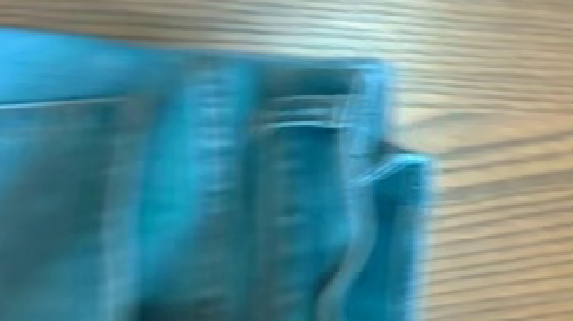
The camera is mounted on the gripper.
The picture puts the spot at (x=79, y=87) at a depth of 27.2 centimeters.
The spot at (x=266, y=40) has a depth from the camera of 28.0 centimeters.
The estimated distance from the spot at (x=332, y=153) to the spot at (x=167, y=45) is 9.3 centimeters.
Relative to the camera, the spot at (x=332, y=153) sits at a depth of 28.6 centimeters.
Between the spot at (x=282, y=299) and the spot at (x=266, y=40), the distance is 13.0 centimeters.
